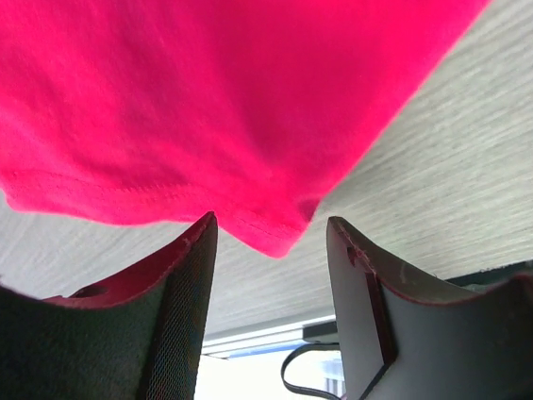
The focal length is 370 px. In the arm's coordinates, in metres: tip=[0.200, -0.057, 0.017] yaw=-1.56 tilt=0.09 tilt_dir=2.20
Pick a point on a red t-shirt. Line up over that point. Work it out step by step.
Red t-shirt: pixel (216, 70)
Spot straight below the gripper: (275, 212)
Offset right in the image ≈ -0.016 m
Offset up in the image ≈ 0.068 m
Image right, in the arm's axes = (cos(yaw), sin(yaw)) = (cos(-1.56), sin(-1.56)) = (0.011, -1.000)
Image up, in the arm's axes = (-sin(yaw), cos(yaw)) = (1.000, 0.011)
Move = offset right * image right + offset up * image up = -0.016 * (0.011, -1.000) + 0.068 * (1.000, 0.011) = (0.068, 0.017) m
New position = tip + move = (0.200, -0.057) + (0.068, 0.017) = (0.268, -0.040) m
Distance to move = sqrt(0.068^2 + 0.017^2) = 0.070 m
Lined up to begin with (within 0.02 m)? 0.070 >= 0.02, so no
